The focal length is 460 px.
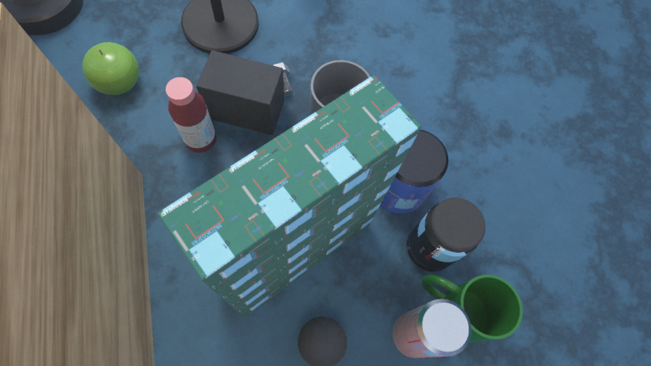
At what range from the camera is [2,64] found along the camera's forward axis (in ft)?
1.021

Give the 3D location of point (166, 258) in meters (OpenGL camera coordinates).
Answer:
(-0.200, -0.095, -0.581)

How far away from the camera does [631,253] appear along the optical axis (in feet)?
2.034

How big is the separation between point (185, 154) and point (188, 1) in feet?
0.875

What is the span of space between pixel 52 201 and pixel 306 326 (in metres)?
0.292

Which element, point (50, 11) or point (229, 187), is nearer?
point (229, 187)

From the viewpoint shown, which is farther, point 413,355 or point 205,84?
point 205,84

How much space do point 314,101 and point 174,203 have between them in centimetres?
30.9

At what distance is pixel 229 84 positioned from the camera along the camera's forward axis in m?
0.581

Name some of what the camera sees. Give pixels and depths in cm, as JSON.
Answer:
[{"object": "box", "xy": [293, 197], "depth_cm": 32.8}, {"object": "can", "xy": [432, 330], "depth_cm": 43.8}, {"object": "ball", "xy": [322, 341], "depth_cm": 50.1}, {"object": "mug", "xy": [482, 304], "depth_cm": 57.9}]

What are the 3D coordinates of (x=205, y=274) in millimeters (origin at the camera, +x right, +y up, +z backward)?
(-79, -60, -305)

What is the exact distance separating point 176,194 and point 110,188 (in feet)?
0.426

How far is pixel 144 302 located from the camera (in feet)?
1.765

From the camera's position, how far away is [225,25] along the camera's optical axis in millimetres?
700

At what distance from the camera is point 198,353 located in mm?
543

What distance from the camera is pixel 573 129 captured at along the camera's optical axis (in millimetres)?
685

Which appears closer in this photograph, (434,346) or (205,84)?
(434,346)

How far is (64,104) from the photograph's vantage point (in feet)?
1.319
